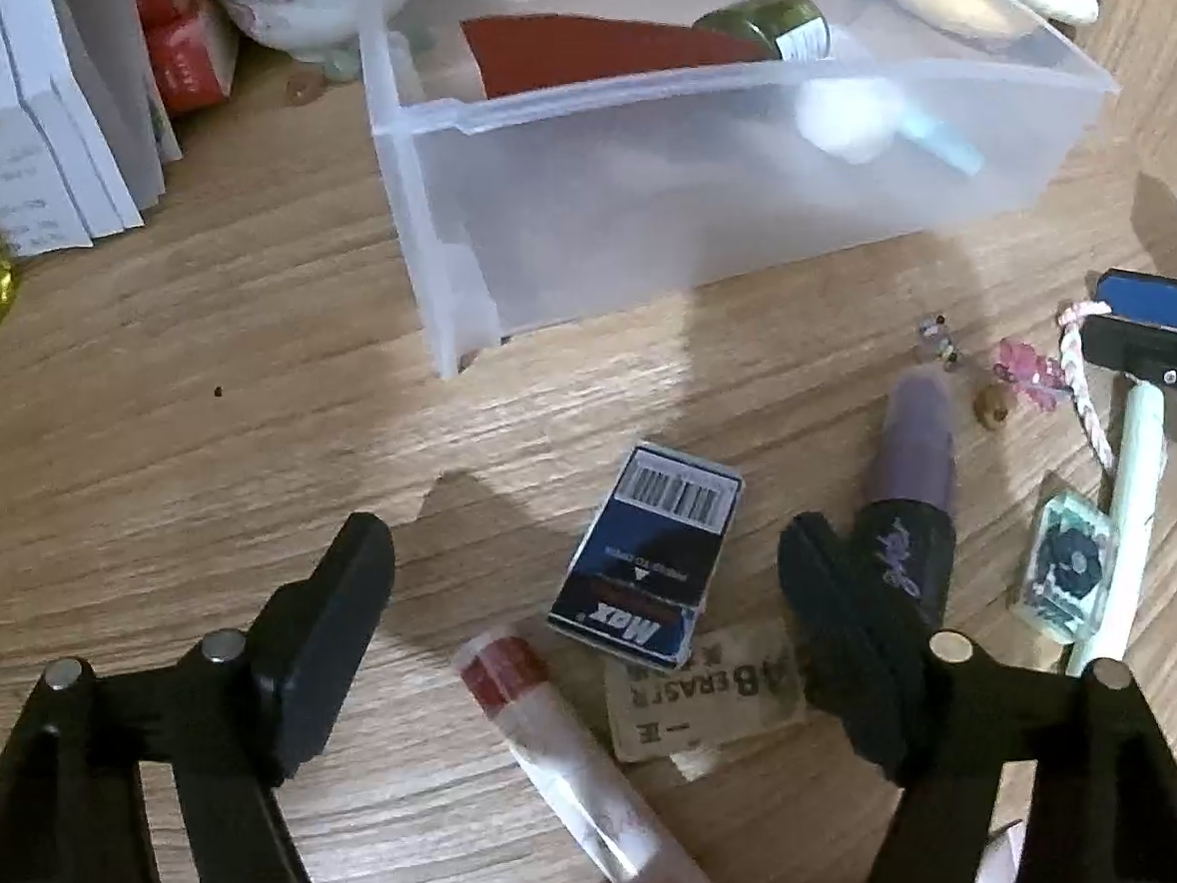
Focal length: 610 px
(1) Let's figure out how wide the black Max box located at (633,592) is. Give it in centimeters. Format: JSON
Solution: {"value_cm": 2.7}
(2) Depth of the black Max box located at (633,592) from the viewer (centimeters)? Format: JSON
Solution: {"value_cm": 11.2}
